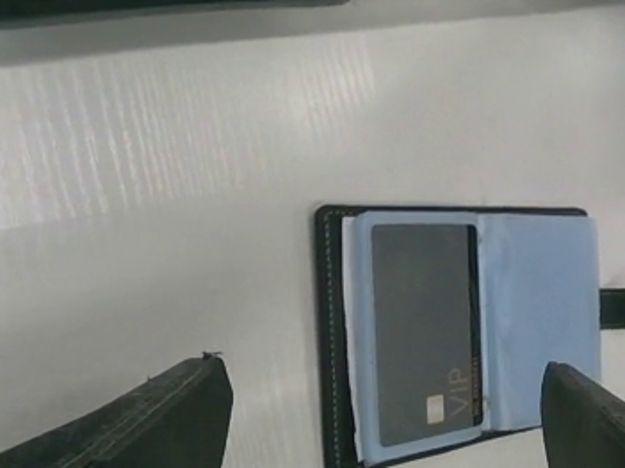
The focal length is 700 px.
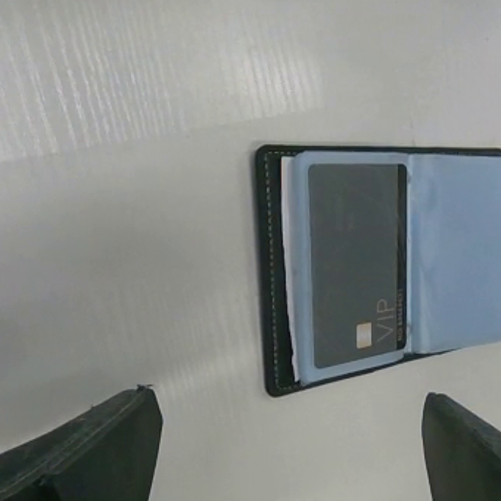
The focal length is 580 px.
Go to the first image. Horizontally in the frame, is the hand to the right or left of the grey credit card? left
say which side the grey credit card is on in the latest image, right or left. right
